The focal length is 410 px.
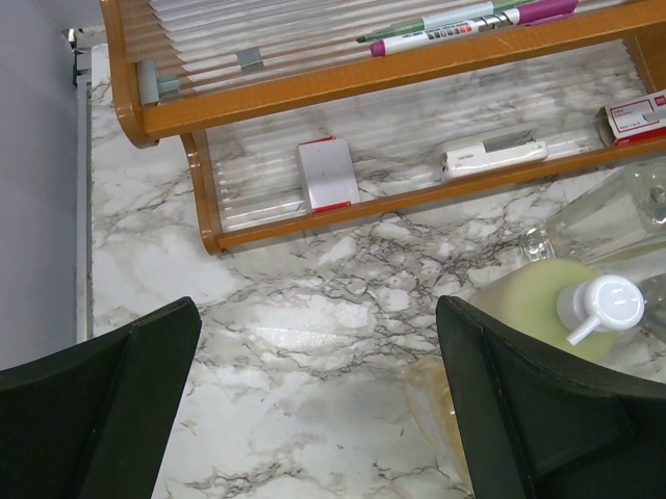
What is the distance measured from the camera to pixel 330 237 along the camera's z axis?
40.3 cm

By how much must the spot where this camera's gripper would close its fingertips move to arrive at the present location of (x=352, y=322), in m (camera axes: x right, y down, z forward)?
(0.022, 0.045, 0.233)

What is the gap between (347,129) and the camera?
0.43m

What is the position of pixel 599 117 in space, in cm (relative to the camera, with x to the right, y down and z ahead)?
(26.9, -14.0, 41.2)

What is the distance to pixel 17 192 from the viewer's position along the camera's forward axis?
375 millimetres

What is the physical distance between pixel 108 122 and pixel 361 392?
38.9cm

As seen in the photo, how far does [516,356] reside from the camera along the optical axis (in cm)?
8.9

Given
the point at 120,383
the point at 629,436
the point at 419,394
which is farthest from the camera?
the point at 419,394

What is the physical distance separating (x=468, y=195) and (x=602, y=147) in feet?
0.49

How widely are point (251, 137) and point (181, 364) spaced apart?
34.1cm

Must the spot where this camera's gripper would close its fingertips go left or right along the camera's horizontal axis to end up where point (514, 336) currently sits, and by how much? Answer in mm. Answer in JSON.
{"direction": "right", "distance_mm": 52}

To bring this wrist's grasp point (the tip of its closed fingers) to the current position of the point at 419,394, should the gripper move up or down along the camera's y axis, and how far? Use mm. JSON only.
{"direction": "down", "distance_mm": 74}

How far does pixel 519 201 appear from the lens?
1.333ft

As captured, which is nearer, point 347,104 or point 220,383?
point 220,383

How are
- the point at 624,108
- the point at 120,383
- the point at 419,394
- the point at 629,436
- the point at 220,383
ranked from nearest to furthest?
the point at 629,436, the point at 120,383, the point at 419,394, the point at 220,383, the point at 624,108

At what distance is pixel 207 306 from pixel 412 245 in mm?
206

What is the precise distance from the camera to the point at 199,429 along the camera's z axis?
0.36 metres

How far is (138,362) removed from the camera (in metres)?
0.10

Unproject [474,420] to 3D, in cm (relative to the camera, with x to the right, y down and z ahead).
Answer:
(3.8, 4.6, 11.2)

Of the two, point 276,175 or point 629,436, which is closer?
point 629,436

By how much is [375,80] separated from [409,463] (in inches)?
12.15

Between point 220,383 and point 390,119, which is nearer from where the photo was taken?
point 220,383

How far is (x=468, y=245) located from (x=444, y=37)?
0.644ft

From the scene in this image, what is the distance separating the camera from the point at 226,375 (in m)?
0.37

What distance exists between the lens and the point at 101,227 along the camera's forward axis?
0.41 metres

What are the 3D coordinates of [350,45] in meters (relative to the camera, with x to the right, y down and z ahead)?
(0.009, -0.140, 0.270)

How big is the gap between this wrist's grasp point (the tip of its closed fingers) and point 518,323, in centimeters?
17.4
